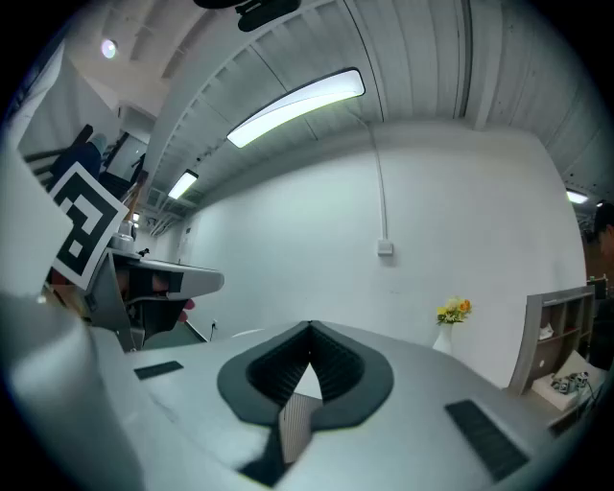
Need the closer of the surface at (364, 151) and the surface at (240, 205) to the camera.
Going with the surface at (364, 151).
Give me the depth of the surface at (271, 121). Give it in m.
Depth: 0.893m.
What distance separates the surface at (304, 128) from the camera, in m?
I'd estimate 1.267m.
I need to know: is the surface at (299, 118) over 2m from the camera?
No.
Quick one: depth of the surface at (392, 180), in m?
0.893m.
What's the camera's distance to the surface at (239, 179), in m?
Roughly 1.910m from the viewpoint.
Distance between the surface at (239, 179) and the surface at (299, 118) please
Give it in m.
My estimate is 1.242m.
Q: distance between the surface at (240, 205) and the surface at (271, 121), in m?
Around 1.096m.
